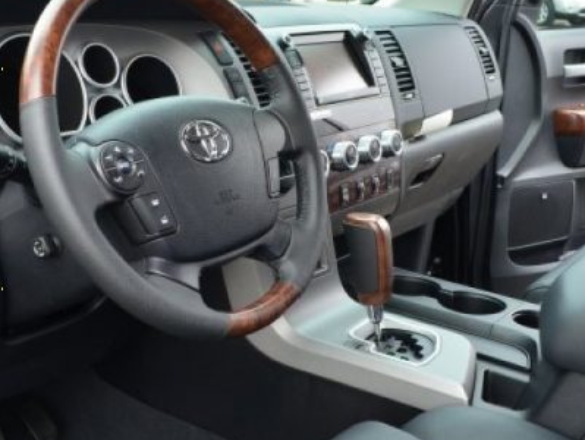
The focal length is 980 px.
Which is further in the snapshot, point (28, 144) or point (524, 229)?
point (524, 229)

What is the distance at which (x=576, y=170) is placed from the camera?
3238 mm

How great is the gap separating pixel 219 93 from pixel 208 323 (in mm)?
725

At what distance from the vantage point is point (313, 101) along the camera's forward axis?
2284mm

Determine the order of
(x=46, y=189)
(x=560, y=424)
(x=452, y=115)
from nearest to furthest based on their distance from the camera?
(x=46, y=189), (x=560, y=424), (x=452, y=115)

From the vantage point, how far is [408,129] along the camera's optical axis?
2626 millimetres

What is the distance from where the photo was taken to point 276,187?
1.62m

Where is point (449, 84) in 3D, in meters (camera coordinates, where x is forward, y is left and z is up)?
(2.79, -0.45, 0.39)

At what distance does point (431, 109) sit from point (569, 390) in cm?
122

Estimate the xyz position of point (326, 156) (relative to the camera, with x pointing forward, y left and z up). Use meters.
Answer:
(2.24, -0.08, 0.15)

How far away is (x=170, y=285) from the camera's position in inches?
56.8

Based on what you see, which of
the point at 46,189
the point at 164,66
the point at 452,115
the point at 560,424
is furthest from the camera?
the point at 452,115

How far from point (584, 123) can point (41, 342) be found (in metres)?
1.99

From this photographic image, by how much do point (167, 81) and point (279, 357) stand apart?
608 millimetres

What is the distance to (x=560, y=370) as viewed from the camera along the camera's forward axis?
5.47 ft

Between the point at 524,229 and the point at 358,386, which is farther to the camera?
the point at 524,229

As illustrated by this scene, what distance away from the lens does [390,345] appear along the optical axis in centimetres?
205

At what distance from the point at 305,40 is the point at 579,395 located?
3.70 ft

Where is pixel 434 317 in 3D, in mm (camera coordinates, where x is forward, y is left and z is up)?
(2395, -348, -239)

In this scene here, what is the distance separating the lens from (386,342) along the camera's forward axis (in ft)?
6.78

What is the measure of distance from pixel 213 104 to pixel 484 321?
3.34ft

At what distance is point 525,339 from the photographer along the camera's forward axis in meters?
2.19

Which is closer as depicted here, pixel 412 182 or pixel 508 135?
pixel 412 182
